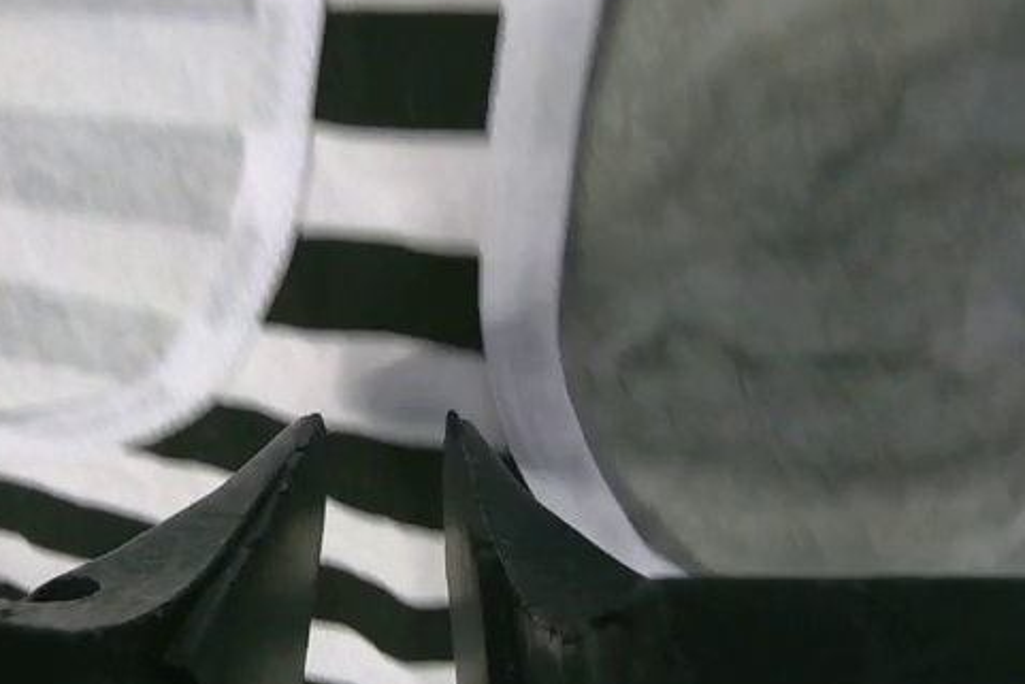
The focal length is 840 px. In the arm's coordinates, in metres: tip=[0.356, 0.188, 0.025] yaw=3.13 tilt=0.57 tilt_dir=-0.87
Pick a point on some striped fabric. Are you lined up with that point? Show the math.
Striped fabric: at (367, 342)
Where the gripper would land: (408, 408)
Error right in the image ≈ -0.008 m
Error up in the image ≈ 0.013 m
Image right, in the arm's axes = (cos(yaw), sin(yaw)) = (cos(3.13), sin(3.13)) = (-1.000, 0.012)
Image up, in the arm's axes = (-sin(yaw), cos(yaw)) = (-0.012, -1.000)
Move = error right × image right + error up × image up = -0.008 × (-1.000, 0.012) + 0.013 × (-0.012, -1.000) = (0.008, -0.013) m
New position = tip + move = (0.356, 0.188) + (0.008, -0.013) = (0.364, 0.175) m
Length of the move = √(0.008² + (-0.013)²) = 0.015 m
Lined up (within 0.02 m)? 0.015 < 0.02, so yes
